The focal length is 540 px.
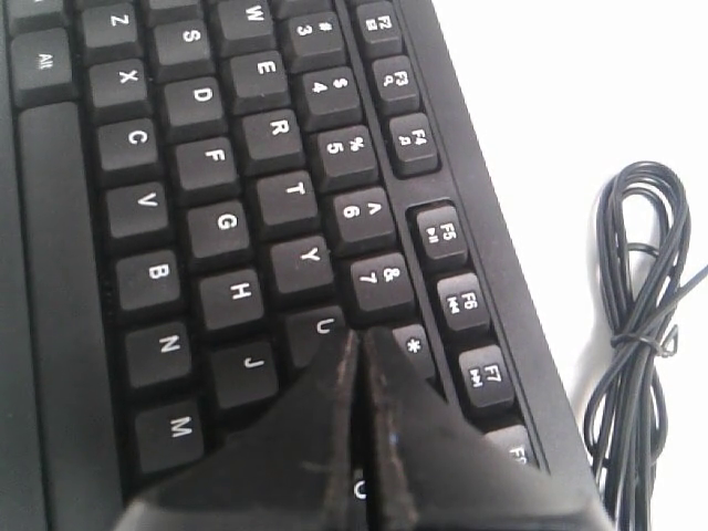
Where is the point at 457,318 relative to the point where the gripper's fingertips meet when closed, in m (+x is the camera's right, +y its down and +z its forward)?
(0.025, -0.015, 0.019)

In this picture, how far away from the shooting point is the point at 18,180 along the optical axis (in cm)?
14.8

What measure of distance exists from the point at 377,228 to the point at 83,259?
75 millimetres

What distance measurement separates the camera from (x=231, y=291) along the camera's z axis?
0.453ft

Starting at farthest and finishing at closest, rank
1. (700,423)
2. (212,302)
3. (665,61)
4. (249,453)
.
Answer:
(665,61)
(700,423)
(212,302)
(249,453)

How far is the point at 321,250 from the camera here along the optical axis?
0.467ft

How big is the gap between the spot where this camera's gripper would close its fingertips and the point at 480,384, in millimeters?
33

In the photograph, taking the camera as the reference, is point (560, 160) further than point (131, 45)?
Yes

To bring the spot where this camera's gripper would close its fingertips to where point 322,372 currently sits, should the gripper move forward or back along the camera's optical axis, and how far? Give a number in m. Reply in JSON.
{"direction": "back", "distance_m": 0.026}

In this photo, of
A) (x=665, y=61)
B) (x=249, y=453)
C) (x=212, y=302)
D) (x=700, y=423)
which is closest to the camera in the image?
(x=249, y=453)

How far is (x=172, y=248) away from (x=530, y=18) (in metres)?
0.148

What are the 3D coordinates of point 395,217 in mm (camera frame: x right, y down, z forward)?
(12, -7, 149)

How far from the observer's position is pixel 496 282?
14.5cm

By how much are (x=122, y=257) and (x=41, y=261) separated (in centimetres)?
1.9

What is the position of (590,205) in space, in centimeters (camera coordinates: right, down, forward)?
(7.7, -1.2, 17.8)

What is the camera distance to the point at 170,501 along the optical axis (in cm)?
5.6

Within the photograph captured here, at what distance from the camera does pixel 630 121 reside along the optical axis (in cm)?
18.9

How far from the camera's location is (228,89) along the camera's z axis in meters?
0.155

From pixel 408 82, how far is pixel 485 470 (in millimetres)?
121

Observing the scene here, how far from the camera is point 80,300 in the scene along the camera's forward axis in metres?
0.136

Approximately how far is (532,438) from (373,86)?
0.103m

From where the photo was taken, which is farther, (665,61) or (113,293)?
(665,61)

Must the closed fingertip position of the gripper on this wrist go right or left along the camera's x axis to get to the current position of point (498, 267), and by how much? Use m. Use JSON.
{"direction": "right", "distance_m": 0.037}

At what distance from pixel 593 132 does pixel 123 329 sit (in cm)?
15.9

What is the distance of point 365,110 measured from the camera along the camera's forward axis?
0.520 ft

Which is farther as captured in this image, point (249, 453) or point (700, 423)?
point (700, 423)

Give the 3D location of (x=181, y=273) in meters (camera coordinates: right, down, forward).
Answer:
(-0.044, 0.008, 0.140)
